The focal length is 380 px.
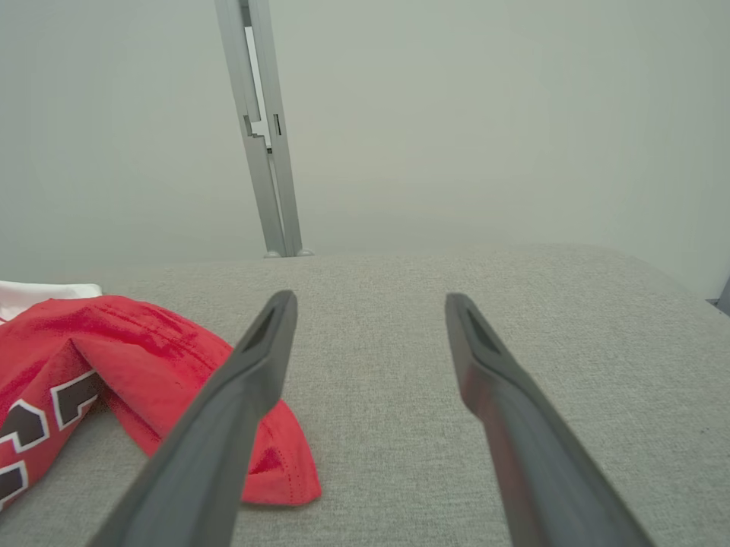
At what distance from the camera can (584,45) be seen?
1.941 ft

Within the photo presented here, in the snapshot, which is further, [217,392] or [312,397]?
[312,397]

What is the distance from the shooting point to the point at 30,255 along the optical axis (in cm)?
76.7

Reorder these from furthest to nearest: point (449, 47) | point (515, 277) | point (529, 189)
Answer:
point (529, 189) > point (449, 47) > point (515, 277)

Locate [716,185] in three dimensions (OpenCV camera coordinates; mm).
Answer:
(665, -166, 700)

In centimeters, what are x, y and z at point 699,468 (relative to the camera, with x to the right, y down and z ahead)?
(18.2, 10.6, 20.1)

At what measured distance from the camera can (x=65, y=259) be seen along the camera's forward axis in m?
0.772

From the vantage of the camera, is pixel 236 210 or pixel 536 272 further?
pixel 236 210

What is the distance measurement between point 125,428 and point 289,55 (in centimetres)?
58.4

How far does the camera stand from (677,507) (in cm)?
18.4

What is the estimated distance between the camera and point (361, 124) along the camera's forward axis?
2.134ft

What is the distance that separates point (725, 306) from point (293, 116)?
1004 mm

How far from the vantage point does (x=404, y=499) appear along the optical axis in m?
0.194

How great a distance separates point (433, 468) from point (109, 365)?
19.5 cm

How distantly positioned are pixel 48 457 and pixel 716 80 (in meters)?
0.970

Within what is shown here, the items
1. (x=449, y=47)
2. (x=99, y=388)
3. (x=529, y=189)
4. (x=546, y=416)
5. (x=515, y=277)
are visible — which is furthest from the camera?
(x=529, y=189)

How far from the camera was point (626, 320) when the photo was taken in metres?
0.319

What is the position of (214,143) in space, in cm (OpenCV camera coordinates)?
(-26.9, -23.3, 66.3)

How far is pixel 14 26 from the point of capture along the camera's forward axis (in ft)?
1.863

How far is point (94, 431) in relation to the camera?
23.3cm

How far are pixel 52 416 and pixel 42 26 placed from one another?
2.281 feet

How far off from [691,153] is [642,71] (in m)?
0.188
